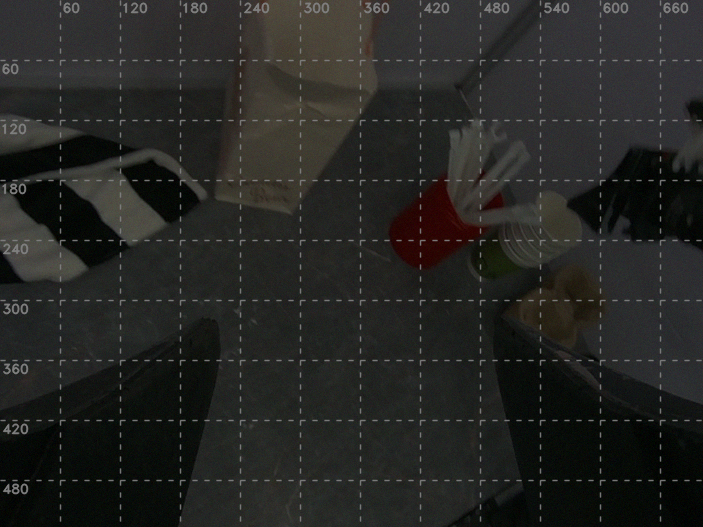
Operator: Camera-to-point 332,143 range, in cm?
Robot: 55.3 cm
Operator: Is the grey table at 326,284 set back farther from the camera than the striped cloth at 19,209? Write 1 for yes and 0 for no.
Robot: 1
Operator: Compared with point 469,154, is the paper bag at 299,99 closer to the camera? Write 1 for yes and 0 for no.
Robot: 1
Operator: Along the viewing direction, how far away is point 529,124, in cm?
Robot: 93.2 cm
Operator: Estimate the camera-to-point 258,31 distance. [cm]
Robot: 46.6 cm
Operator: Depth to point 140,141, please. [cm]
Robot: 64.6 cm
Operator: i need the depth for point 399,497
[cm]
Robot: 60.6 cm
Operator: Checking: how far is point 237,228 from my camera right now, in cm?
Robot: 65.7 cm
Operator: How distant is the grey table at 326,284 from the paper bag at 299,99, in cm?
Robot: 27.8 cm
